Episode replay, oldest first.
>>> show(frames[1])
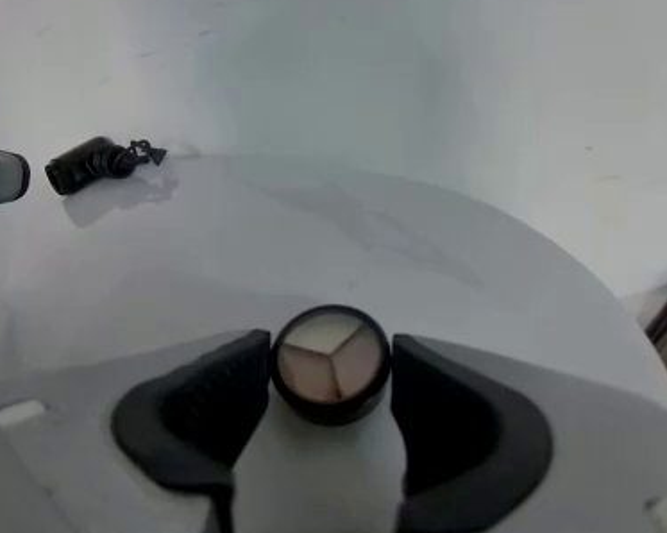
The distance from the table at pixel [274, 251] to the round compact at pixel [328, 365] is 11.4 centimeters.
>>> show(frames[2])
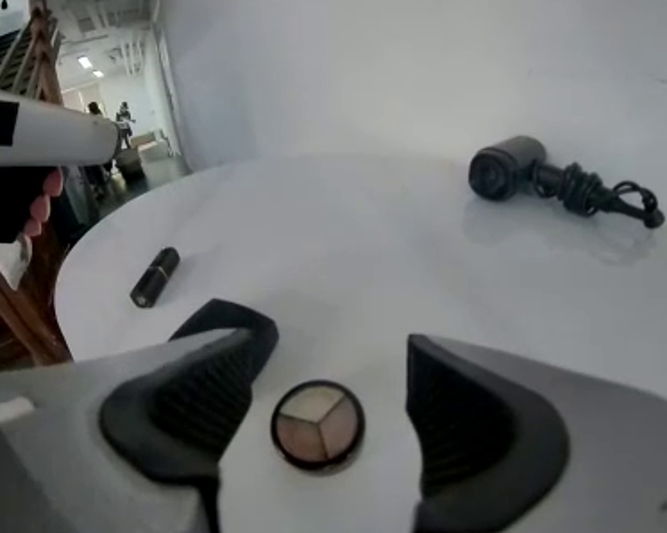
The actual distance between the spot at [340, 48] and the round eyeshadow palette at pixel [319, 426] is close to 68.1 centimeters.
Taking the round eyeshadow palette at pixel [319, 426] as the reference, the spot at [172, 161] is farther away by 339.8 centimeters.
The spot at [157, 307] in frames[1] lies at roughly 17.1 centimeters from the camera.
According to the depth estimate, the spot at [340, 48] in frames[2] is 49.1 centimeters from the camera.
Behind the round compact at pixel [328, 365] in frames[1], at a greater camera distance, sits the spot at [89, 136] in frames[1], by 27.5 centimeters.
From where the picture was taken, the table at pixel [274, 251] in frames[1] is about 20.1 centimeters away.
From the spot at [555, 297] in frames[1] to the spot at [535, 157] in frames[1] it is 33.2 centimeters.
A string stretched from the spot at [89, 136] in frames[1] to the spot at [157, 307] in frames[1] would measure 50.1 centimeters.
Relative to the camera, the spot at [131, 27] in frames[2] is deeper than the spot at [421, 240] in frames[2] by 203.6 centimeters.
